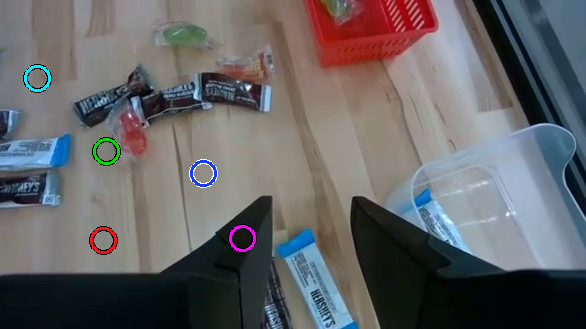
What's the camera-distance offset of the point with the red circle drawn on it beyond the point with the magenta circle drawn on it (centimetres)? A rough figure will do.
19 centimeters.
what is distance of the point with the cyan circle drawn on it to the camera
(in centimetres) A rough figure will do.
30 centimeters.
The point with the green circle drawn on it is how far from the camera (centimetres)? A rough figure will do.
28 centimeters.
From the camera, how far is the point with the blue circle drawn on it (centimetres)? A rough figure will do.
28 centimeters.
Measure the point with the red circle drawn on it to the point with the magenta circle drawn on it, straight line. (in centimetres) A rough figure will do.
25 centimeters.
